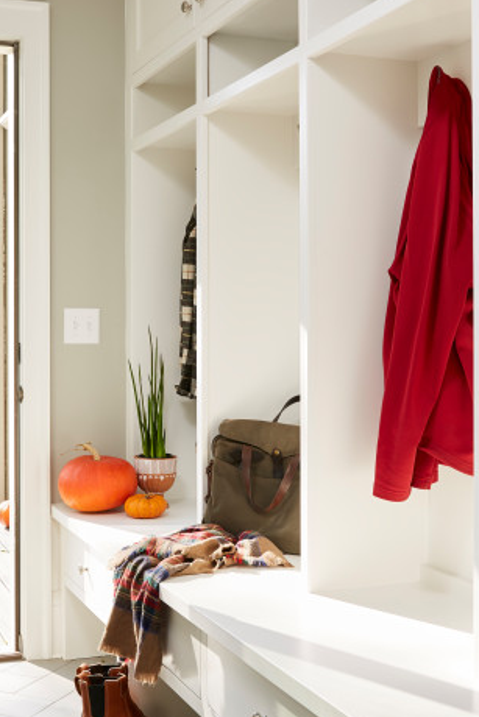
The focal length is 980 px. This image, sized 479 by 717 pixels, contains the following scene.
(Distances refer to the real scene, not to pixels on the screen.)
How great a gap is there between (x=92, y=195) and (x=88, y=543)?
50.2 inches

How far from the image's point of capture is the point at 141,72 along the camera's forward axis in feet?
11.2

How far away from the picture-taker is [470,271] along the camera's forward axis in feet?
6.60

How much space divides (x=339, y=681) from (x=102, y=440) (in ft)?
6.60

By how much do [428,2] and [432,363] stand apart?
0.72m

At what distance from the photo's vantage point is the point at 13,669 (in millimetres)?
3315

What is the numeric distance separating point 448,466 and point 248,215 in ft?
3.36

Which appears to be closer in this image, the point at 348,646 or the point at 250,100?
the point at 348,646

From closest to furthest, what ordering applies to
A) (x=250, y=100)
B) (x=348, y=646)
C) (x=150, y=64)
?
(x=348, y=646), (x=250, y=100), (x=150, y=64)

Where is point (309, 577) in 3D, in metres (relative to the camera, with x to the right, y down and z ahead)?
(0.16, 0.50, 2.28)

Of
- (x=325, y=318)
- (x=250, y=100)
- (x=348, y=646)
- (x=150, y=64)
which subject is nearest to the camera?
(x=348, y=646)

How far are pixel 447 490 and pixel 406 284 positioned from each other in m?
0.57

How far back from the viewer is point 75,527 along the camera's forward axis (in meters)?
3.16

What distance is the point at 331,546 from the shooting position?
7.58ft

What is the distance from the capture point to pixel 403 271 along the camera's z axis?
2.13 metres

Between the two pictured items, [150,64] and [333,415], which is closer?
[333,415]

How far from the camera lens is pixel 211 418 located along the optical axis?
2.87 m

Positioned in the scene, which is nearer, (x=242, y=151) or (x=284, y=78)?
(x=284, y=78)

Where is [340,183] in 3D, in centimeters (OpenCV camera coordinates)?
(24, -41, 229)

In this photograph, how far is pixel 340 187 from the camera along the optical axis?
2288mm

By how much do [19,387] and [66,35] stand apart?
4.19 feet

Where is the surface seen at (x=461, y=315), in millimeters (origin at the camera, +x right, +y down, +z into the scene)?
(451, -88, 2016)

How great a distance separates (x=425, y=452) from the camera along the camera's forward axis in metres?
2.14
